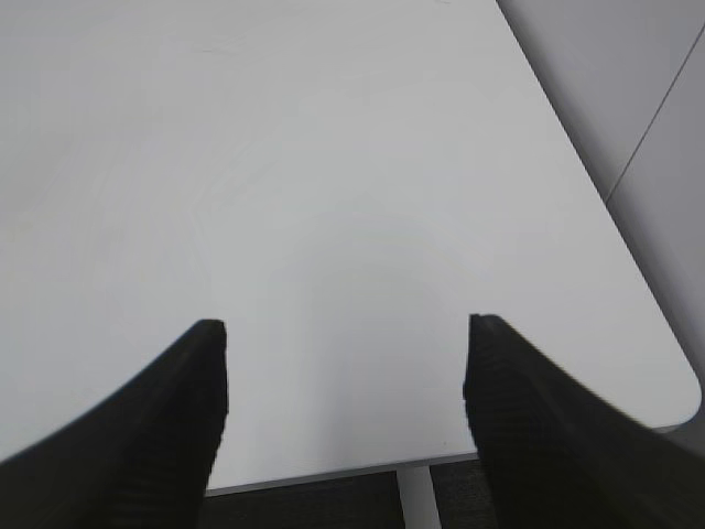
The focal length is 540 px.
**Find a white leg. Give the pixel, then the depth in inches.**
column 416, row 496, 34.9 inches

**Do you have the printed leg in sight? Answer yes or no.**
No.

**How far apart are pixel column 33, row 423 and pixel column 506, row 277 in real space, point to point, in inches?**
12.9

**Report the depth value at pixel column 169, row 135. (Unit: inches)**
19.1

